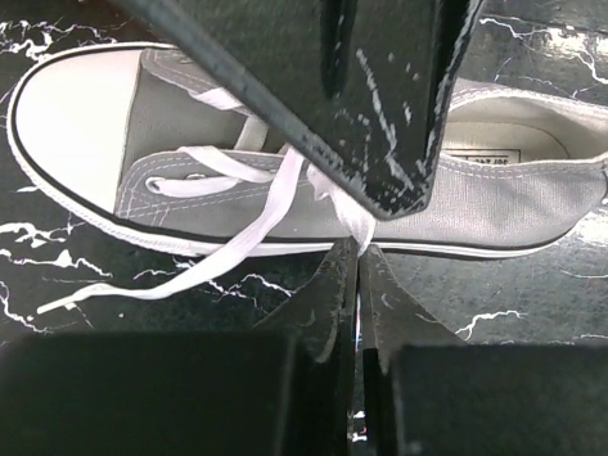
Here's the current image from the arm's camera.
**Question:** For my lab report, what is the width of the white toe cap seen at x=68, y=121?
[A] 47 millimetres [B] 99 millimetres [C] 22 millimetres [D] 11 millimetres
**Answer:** A

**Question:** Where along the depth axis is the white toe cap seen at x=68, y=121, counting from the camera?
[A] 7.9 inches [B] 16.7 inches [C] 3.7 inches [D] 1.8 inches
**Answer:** A

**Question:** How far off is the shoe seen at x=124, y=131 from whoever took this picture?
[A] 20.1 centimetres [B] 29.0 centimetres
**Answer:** A

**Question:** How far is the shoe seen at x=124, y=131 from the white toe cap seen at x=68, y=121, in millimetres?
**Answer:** 24 millimetres

